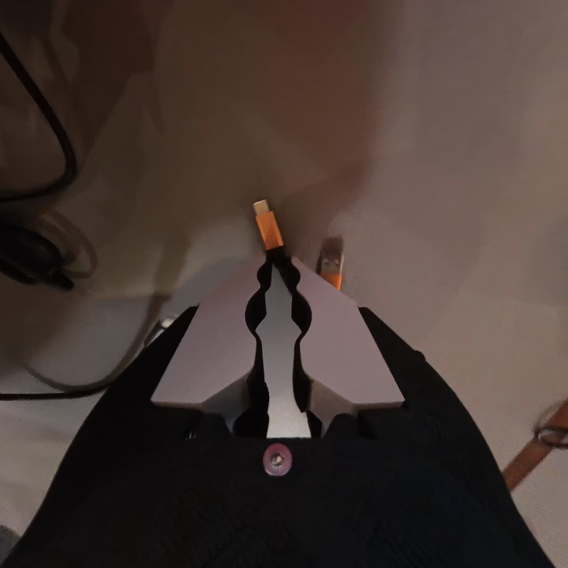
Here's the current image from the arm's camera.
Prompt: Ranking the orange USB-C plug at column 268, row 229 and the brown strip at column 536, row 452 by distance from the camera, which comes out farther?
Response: The brown strip.

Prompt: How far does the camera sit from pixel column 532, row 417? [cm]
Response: 19.0 centimetres.

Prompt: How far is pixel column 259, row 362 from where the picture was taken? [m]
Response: 0.075 metres.

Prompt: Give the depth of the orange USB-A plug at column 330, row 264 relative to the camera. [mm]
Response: 155 millimetres.

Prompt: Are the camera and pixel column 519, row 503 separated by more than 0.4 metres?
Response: No.

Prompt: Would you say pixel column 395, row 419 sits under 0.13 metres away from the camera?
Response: Yes.

